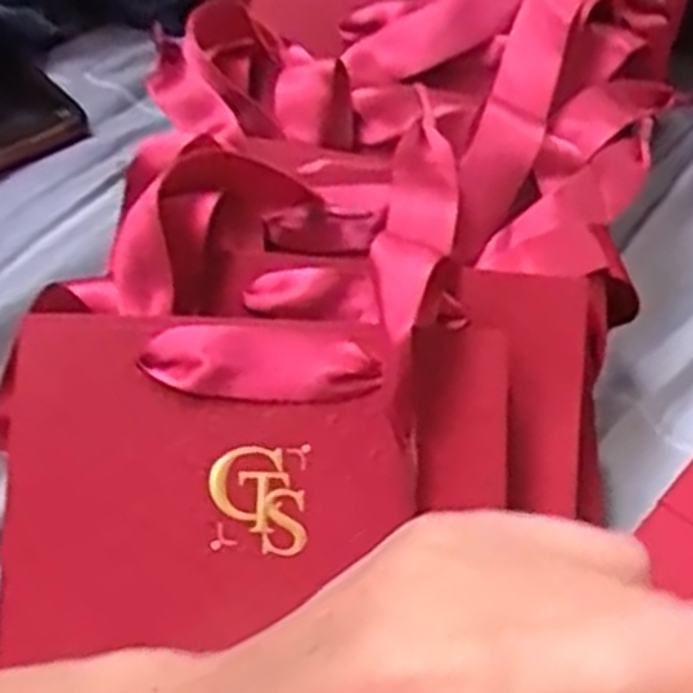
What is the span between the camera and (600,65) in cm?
38.0

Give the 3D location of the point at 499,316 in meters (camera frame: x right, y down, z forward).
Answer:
(0.045, -0.008, 0.303)

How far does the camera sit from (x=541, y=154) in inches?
13.24

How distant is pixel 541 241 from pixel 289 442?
0.11m

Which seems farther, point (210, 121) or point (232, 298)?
point (210, 121)

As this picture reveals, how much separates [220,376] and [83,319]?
1.80 inches

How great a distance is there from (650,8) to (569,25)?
0.200 feet

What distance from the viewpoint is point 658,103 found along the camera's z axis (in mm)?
400

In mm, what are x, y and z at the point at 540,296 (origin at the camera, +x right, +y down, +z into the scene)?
(58, -14, 310)

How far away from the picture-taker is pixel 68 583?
290 millimetres

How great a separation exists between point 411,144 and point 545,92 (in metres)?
0.06

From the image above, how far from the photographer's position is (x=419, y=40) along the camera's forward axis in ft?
1.28

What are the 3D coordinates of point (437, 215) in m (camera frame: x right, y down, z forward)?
(0.028, -0.039, 0.322)

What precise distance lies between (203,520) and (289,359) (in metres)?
0.05

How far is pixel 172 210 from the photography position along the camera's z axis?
31.1cm

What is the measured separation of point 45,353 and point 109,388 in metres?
0.02

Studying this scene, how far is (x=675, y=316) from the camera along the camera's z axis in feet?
1.34

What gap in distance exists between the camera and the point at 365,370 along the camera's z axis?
292 millimetres

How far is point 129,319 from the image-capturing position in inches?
11.88
